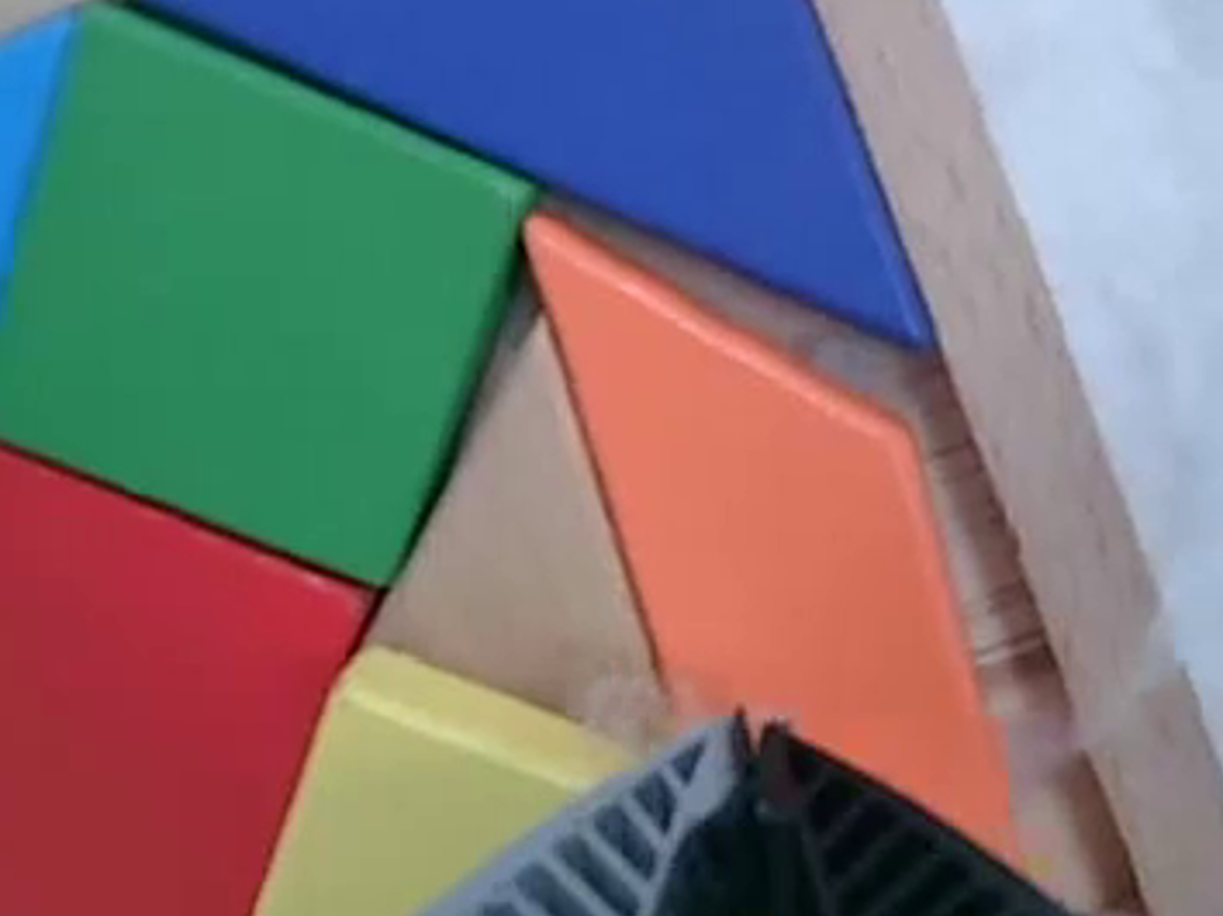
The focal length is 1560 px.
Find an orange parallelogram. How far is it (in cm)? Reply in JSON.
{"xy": [779, 547], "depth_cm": 13.0}
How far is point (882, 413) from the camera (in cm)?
12.9
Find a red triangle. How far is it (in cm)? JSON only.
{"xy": [19, 706], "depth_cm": 13.3}
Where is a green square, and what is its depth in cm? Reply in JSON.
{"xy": [260, 288], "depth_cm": 12.4}
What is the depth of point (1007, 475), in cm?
13.3
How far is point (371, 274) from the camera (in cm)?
12.4
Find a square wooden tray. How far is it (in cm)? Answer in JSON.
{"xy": [1069, 534], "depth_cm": 13.3}
